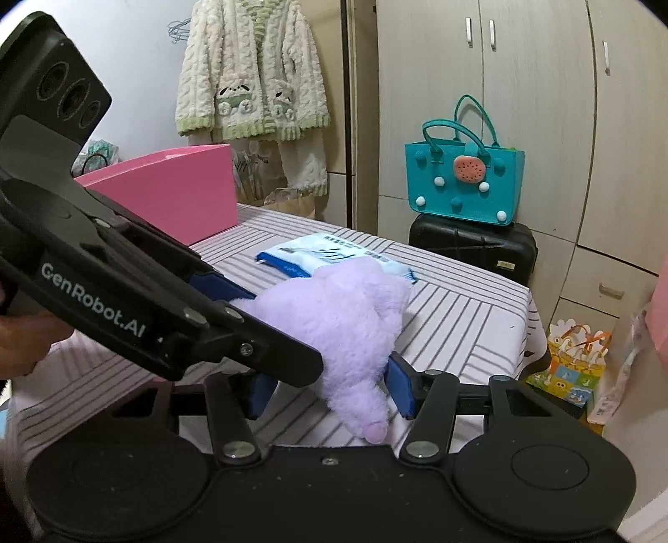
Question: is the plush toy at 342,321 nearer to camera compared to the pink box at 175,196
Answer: Yes

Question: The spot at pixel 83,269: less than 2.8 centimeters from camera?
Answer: No

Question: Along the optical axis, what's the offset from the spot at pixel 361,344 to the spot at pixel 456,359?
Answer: 5 centimeters

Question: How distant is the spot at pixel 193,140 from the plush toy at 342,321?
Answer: 103 centimeters

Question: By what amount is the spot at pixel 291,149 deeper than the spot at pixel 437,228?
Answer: 42 centimeters

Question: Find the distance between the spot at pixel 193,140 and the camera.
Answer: 90 centimeters

